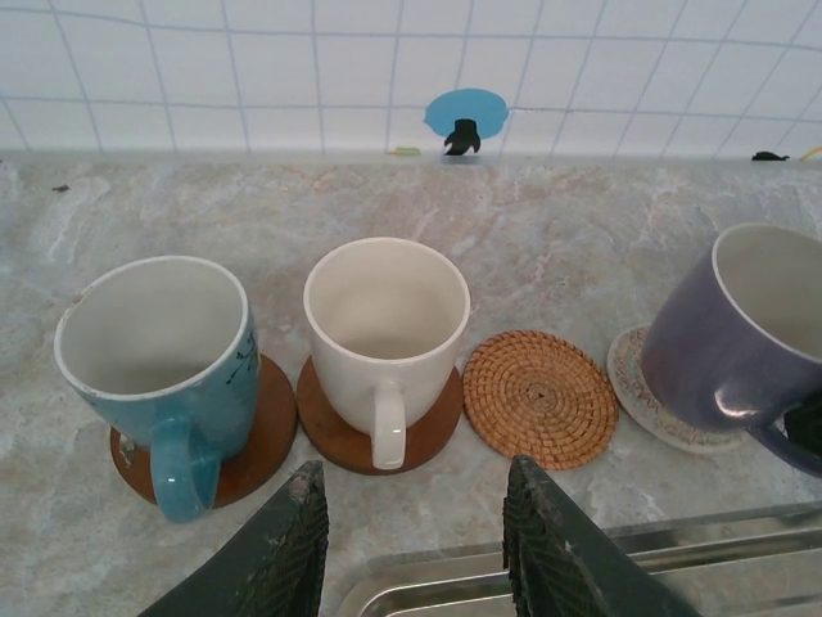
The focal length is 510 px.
I need to move sideways to line up with the blue ceramic mug at (161, 347), and the move is 139 mm left.
In the tool frame, the stainless steel tray at (719, 534) is offset from the fingertips by 180 mm right, 178 mm down and 130 mm forward.
In this image, the cream ceramic mug at (385, 323) sits on the gripper's left.
In the pointing direction, the distance still to close between the jaws and the bare woven rattan coaster at (540, 395) is 212 mm.
With respect to the fingers, the bare woven rattan coaster at (540, 395) is located on the right.
To be in line with the pale round coaster at (624, 373), the fingertips should slide 152 mm right.
The remaining forward travel before the fingers are even with the pale round coaster at (624, 373) is 229 mm.
